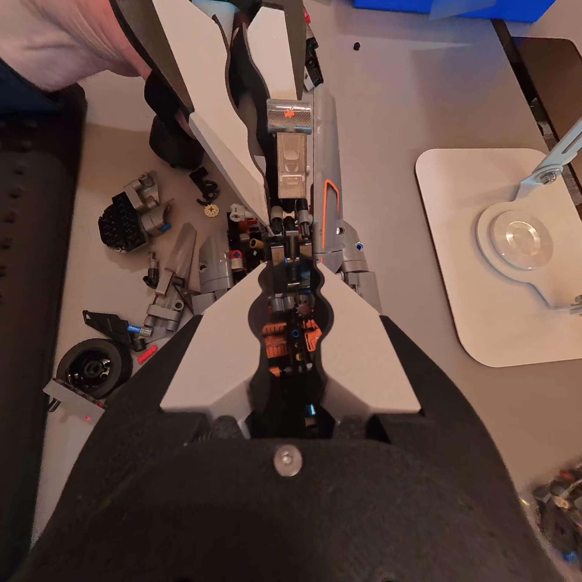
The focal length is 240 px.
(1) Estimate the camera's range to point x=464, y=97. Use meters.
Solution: about 0.294 meters
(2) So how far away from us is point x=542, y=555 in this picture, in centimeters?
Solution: about 4.2 centimeters
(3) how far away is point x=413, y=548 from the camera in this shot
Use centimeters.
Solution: about 3.9 centimeters
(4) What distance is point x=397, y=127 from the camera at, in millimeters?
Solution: about 273 millimeters
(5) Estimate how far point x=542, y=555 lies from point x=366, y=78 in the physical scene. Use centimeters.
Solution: about 38.8 centimeters
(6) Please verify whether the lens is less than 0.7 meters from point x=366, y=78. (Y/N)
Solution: Y
